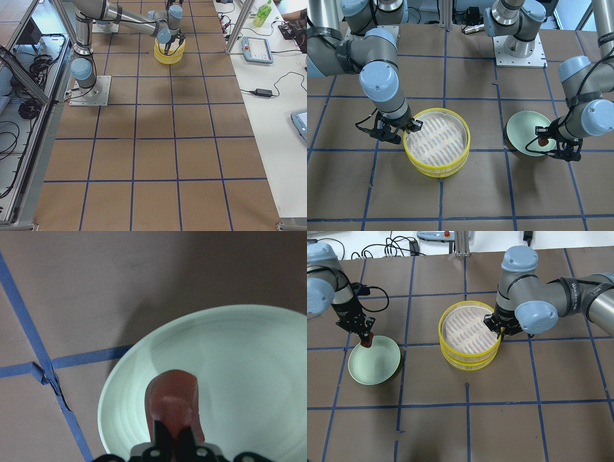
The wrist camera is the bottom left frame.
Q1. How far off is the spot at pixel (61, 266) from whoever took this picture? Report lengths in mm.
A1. I'd estimate 184 mm.

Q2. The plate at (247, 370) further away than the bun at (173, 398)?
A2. yep

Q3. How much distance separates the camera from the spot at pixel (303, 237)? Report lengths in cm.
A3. Approximately 16.8 cm.

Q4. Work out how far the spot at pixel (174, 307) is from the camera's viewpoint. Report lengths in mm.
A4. It's about 195 mm away.

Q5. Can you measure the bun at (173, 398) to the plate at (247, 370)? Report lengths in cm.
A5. Estimated: 9.7 cm.

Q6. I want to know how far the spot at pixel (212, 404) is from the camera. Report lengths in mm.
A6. Estimated at 231 mm.

